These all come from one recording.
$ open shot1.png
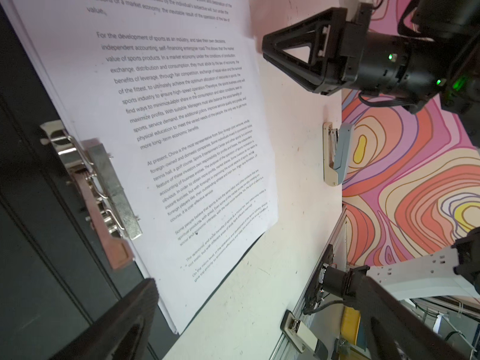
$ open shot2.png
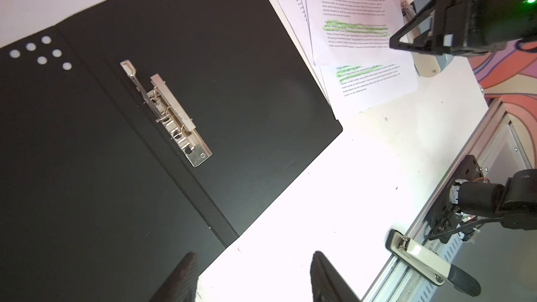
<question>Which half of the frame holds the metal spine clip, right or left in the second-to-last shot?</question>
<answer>Left.</answer>
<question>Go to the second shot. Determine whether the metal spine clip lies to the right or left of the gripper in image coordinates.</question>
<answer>Left.</answer>
